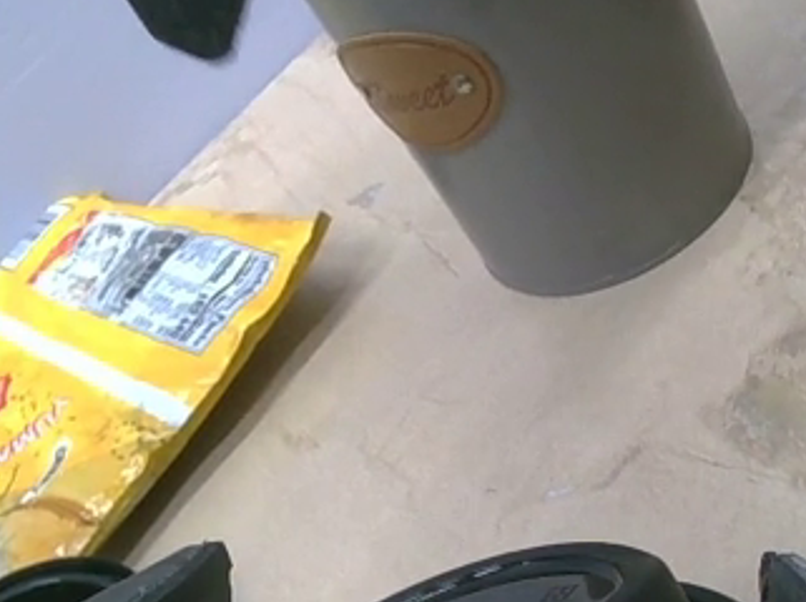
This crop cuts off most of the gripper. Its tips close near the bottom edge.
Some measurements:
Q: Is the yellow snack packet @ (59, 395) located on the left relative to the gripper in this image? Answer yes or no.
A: Yes
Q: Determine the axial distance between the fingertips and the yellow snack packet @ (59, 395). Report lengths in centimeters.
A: 19 cm
